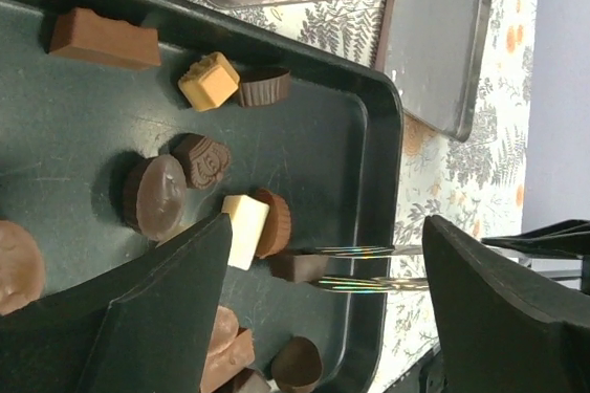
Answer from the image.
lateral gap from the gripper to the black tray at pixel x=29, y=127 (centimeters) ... 11.2 left
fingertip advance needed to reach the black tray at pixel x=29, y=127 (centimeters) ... 3.6
